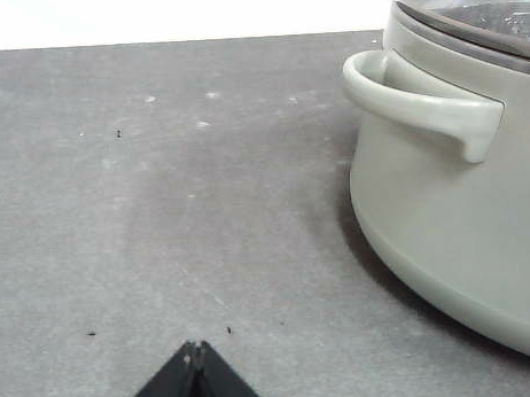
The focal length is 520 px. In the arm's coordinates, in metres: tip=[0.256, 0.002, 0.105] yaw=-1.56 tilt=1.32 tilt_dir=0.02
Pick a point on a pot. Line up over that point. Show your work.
Pot: at (462, 197)
Going straight down, the gripper lands: below the image
Error right in the image ≈ 0.110 m
Error up in the image ≈ 0.097 m
Image right, in the arm's axes = (cos(yaw), sin(yaw)) = (cos(-1.56), sin(-1.56)) = (0.011, -1.000)
Image up, in the arm's axes = (-sin(yaw), cos(yaw)) = (1.000, 0.011)
Move = error right * image right + error up * image up = 0.110 * (0.011, -1.000) + 0.097 * (1.000, 0.011) = (0.098, -0.109) m
New position = tip + move = (0.256, 0.002) + (0.098, -0.109) = (0.354, -0.107) m
Distance to move = sqrt(0.098^2 + (-0.109)^2) = 0.147 m
Lined up before moving (within 0.02 m)? 0.147 >= 0.02, so no
